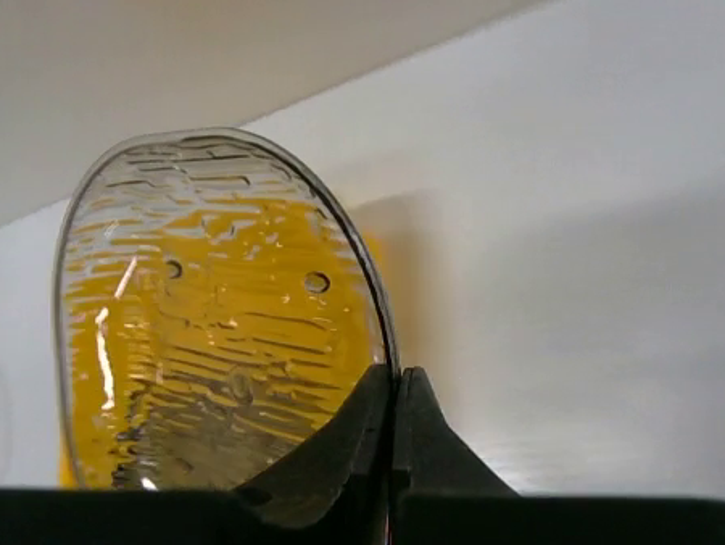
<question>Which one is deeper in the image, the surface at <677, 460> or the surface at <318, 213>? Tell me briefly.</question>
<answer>The surface at <677, 460> is farther.</answer>
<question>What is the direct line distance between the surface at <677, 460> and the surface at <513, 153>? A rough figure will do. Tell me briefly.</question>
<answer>The distance is about 181 millimetres.</answer>
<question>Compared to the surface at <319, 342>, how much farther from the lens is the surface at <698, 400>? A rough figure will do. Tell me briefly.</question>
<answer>The surface at <698, 400> is farther by 104 millimetres.</answer>
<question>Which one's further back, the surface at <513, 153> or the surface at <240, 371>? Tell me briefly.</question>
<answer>the surface at <513, 153></answer>
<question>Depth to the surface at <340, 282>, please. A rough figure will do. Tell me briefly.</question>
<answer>Estimated at 163 millimetres.</answer>
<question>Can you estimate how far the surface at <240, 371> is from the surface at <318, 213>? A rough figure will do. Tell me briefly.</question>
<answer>About 46 millimetres apart.</answer>
